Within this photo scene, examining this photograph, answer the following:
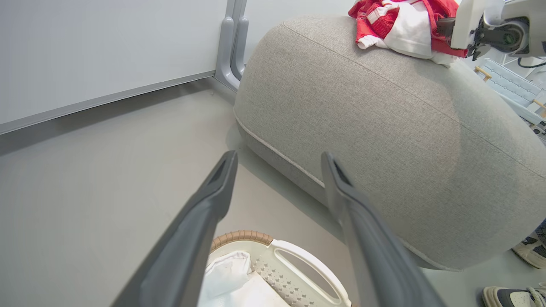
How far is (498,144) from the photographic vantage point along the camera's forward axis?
274 millimetres

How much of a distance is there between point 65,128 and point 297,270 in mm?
547

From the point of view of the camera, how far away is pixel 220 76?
66.2cm

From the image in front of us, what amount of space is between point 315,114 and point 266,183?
23.5cm

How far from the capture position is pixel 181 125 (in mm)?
550

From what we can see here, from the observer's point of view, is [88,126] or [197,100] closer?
[88,126]

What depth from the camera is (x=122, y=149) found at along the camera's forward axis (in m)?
0.442

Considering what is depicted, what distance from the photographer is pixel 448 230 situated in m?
0.316

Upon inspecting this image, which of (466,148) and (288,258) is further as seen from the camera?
(288,258)

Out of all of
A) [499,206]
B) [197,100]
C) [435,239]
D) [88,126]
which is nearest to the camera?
[499,206]

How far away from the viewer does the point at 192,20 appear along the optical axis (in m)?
0.491

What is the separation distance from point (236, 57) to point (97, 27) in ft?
1.292

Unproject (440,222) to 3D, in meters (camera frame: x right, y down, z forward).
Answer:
(0.262, 0.122, 0.317)

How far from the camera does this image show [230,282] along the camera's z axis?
273 mm

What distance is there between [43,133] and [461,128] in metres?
0.749

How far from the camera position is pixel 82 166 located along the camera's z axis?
15.29 inches

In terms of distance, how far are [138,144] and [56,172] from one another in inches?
5.87

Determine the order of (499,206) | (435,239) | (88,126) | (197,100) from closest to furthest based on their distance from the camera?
1. (499,206)
2. (435,239)
3. (88,126)
4. (197,100)

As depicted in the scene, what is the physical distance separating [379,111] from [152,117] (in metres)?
0.524

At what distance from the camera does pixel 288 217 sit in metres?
0.461

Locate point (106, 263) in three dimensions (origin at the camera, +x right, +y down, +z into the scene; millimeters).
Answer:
(-254, 180, 300)

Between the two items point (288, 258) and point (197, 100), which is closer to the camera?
point (288, 258)

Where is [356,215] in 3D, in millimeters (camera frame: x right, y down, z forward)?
(29, 25, 72)
